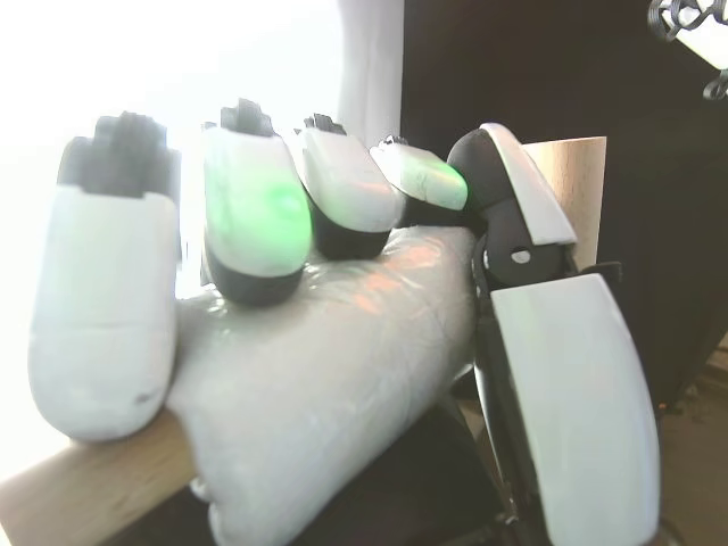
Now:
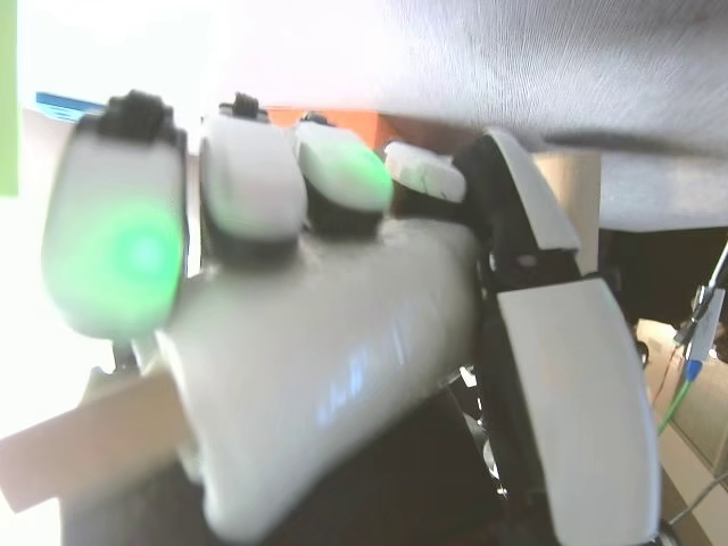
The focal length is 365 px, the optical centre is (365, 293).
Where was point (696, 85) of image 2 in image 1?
out of view
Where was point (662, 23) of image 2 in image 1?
out of view
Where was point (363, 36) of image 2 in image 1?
out of view
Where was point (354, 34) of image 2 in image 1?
out of view
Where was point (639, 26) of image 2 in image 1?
out of view
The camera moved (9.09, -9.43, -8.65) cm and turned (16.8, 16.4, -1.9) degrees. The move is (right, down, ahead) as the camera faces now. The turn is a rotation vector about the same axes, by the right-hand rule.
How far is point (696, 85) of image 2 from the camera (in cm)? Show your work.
In image 1: out of view, so can't triangulate
Depth ≈ 10.2 cm
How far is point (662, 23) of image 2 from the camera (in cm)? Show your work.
In image 1: out of view, so can't triangulate
Depth ≈ 7.9 cm
